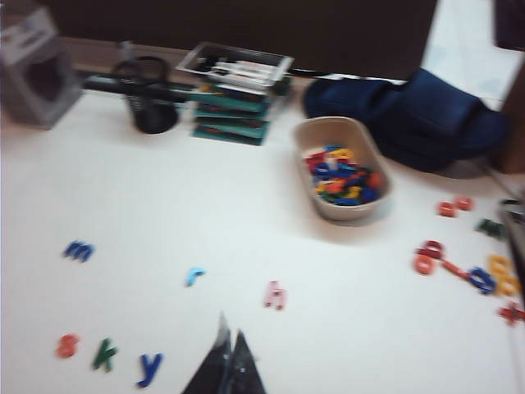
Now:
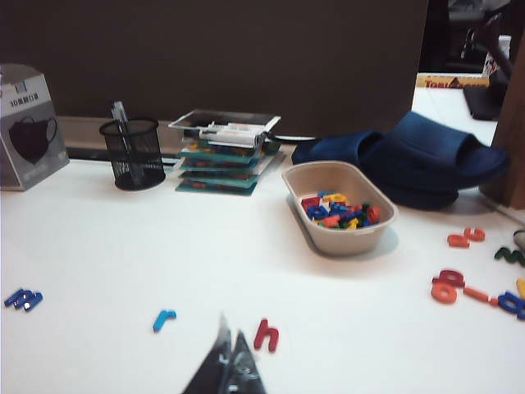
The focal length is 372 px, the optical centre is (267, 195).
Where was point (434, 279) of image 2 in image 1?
[418, 250]
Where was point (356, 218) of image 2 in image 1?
[357, 186]
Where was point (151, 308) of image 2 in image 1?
[181, 263]
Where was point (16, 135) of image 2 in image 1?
[30, 77]
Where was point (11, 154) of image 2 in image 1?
[29, 96]
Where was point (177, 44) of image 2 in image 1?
out of view
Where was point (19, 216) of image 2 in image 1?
[49, 162]
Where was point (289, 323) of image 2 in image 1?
[293, 286]
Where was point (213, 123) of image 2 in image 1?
[223, 60]
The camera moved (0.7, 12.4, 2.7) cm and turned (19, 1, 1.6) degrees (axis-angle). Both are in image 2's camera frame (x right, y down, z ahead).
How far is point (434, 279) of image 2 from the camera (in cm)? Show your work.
Match in image 1: (418, 250)
Lens distortion: small
With the camera's turn undone = (418, 250) rotated by (-19, -1, -1.6) degrees = (430, 382)
Disparity in y = 382 - 279 = 103 px
Pixels from centre = 382 - 195 = 187 px
Depth = (focal length · move down - pixels from centre · move ahead) / disparity = (372 · 12.4 - 187 · 2.7) / 103 = (4612.8 - 504.9) / 103 = 4107.9 / 103 = 39.9 cm
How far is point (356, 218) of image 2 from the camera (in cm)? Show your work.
Match in image 1: (357, 186)
Lens distortion: small
With the camera's turn undone = (357, 186) rotated by (-19, -1, -1.6) degrees = (356, 310)
Disparity in y = 310 - 218 = 92 px
Pixels from centre = 310 - 195 = 115 px
Depth = (focal length · move down - pixels from centre · move ahead) / disparity = (372 · 12.4 - 115 · 2.7) / 92 = (4612.8 - 310.5) / 92 = 4302.3 / 92 = 46.8 cm
